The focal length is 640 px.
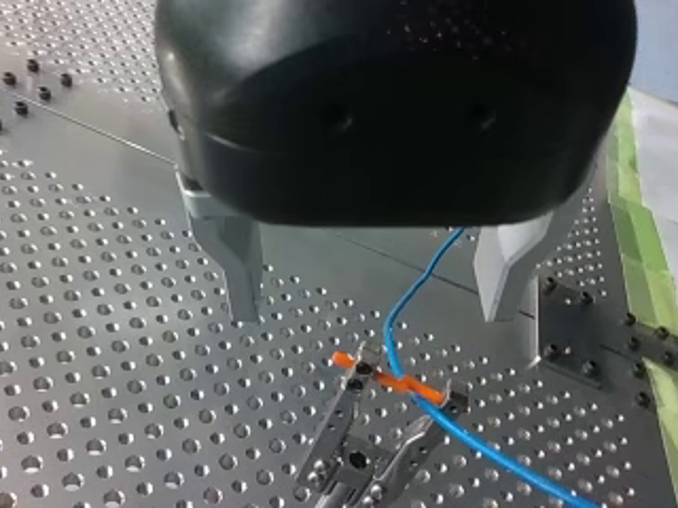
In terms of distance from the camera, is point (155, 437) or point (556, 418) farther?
point (556, 418)

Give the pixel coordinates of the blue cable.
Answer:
[393,318]

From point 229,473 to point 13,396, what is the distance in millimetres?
111

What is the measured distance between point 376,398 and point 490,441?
0.243 feet

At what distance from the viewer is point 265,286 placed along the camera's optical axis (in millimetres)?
423

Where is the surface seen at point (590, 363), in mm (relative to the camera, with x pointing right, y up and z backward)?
(179, -78, -462)

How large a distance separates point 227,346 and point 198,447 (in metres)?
0.071

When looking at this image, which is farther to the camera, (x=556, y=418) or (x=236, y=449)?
(x=556, y=418)

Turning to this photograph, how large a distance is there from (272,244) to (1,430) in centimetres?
21.7

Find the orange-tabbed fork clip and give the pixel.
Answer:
(393, 382)

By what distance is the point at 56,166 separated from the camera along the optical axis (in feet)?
1.461

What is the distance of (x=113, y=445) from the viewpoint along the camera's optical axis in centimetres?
30.6

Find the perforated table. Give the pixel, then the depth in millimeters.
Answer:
(28, 263), 374 millimeters

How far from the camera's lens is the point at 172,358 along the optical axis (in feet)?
1.163

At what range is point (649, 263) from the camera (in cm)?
61.5

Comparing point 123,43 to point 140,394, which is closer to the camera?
point 140,394

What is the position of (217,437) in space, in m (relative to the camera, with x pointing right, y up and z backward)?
(-0.063, -0.095, -0.331)

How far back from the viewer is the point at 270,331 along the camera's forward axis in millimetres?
394

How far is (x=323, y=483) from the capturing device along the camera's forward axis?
0.202m

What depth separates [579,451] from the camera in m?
0.402
